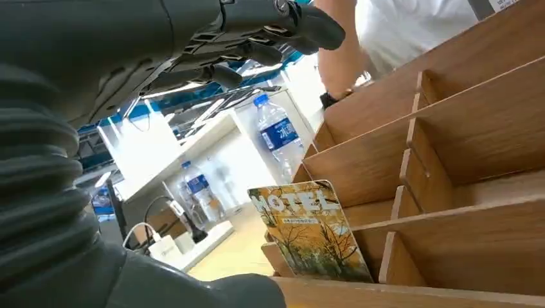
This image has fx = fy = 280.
1. How far is the spot at pixel (518,241) from me, looking through this camera, in cm?
8.7
2. Measured from the camera, is the spot at pixel (366,268) farther than the spot at pixel (514,273)? Answer yes or no.
yes
3. Give the 3D distance separating the spot at pixel (353,294) and the spot at pixel (518,241). (in cm)
5.8
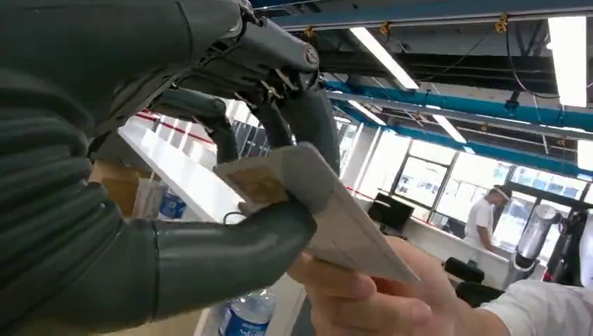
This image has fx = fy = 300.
4. How far is the spot at pixel (121,147) from me, looking through this camera, in cm?
107.3
5. Measured from the camera, is the spot at pixel (282,289) farther than the spot at pixel (106,177)? Answer yes or no.
no
6. Give the 3D distance separating the spot at pixel (387,224) and the spot at pixel (121,147). (in cm)
221.2
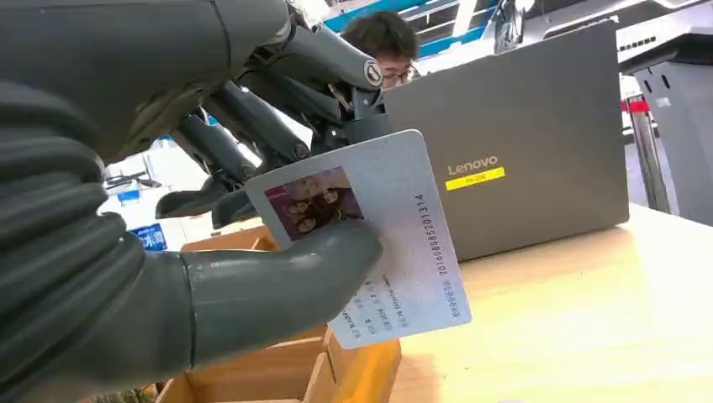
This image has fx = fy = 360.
7. How far is the spot at pixel (262,242) from me, looking through this camera, in cm?
30.8
8. Measured from the camera, is the spot at pixel (622,197) farther than the spot at pixel (149,235)? Answer yes or no.
no
9. Give the 3D distance separating the spot at pixel (185,387) and the spot at pixel (149,235). (in cm)
40.9
